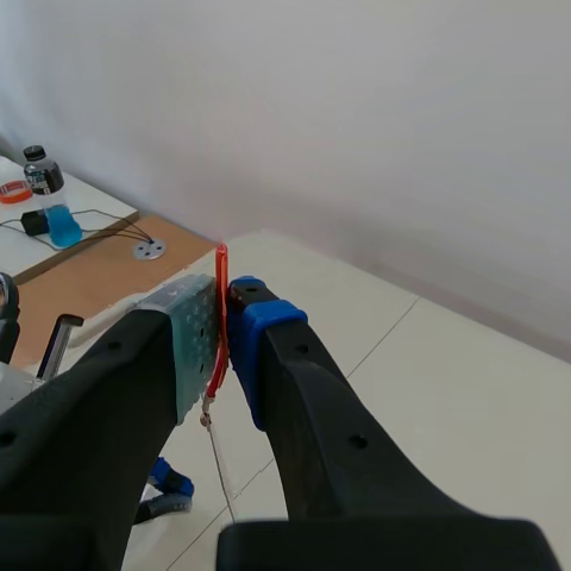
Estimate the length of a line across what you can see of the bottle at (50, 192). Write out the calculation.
True span ≈ 22.9 cm
Edge pixels: (32, 146), (72, 246)
Span in the image = √((72 - 32)² + (246 - 146)²) = 108 px
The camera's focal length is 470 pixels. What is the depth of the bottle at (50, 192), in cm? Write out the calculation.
Distance from the camera = focal length · true span / span in the image = 470 · 22.9 / 108 = 99.7 cm
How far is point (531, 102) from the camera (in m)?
0.50
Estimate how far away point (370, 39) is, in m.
0.58
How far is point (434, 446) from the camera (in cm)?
41.8
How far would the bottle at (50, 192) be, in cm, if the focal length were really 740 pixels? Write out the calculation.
Distance from the camera = focal length · true span / span in the image = 740 · 22.9 / 108 = 156.9 cm
